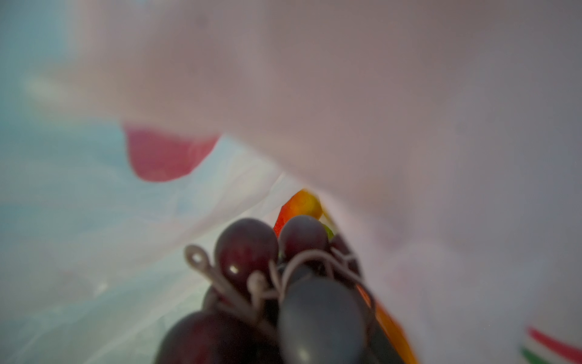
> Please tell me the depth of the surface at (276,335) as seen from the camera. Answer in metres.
0.063 m.
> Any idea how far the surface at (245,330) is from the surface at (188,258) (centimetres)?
3.2 cm.
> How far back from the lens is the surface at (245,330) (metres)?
0.064 m.
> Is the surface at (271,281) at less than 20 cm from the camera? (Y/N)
Y.
